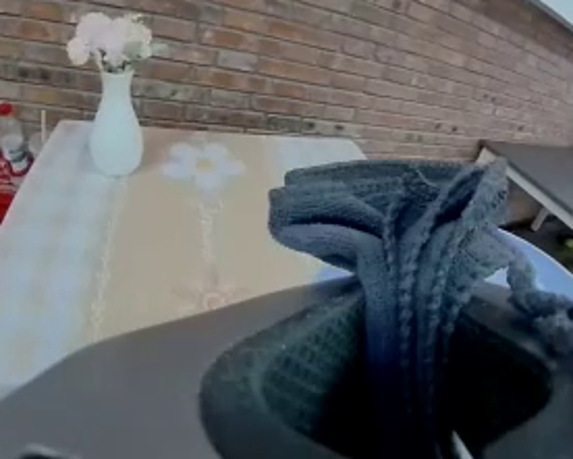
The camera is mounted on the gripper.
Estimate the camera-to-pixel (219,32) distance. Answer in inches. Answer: 31.5 inches
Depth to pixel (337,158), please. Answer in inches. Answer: 34.9 inches
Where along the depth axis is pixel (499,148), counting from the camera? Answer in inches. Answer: 51.4 inches
